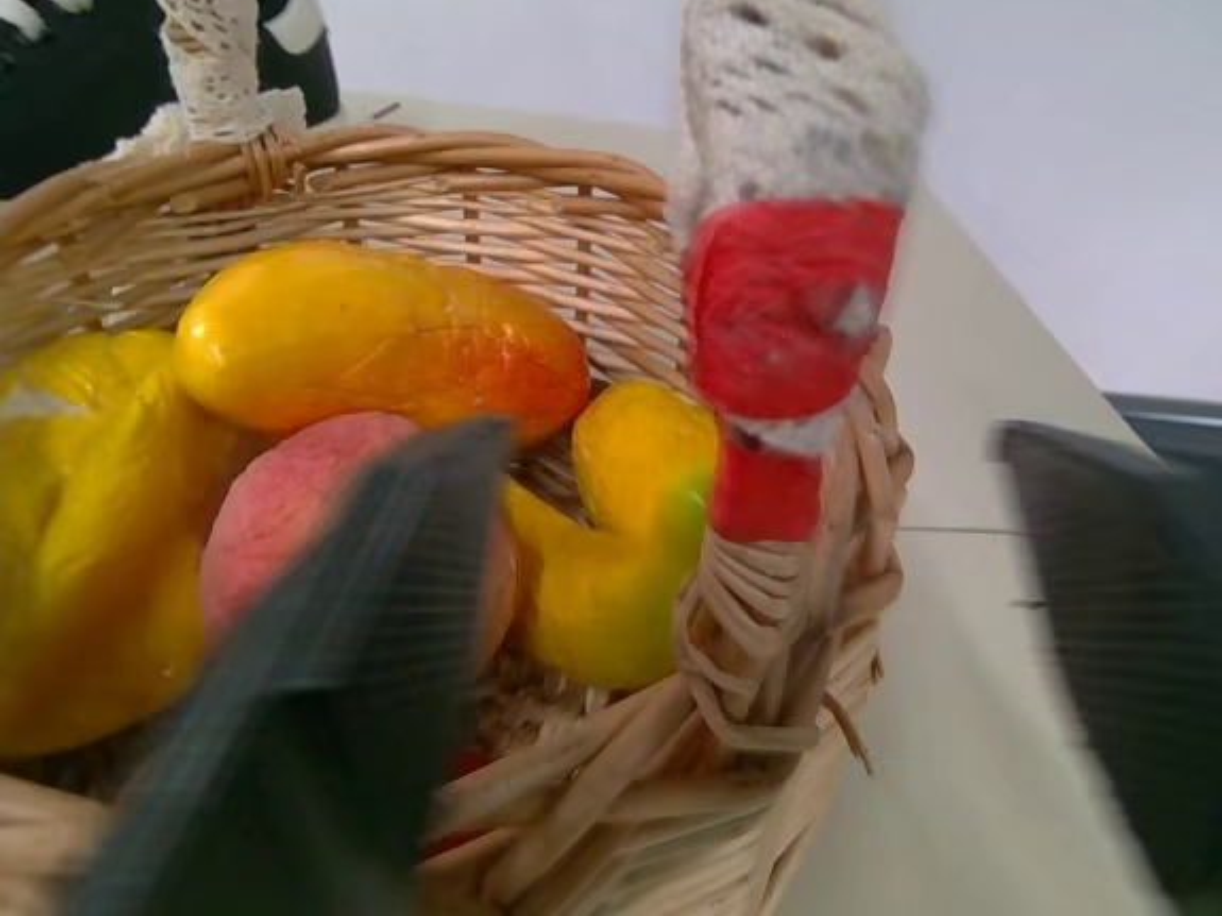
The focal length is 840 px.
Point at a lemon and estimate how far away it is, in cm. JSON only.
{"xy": [86, 536], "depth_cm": 16.1}
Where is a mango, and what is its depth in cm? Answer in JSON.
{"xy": [379, 336], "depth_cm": 19.0}
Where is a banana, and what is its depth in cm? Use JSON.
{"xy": [619, 536], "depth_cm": 19.0}
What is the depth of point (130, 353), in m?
0.185
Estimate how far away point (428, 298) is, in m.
0.200
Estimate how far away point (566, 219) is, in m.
0.242
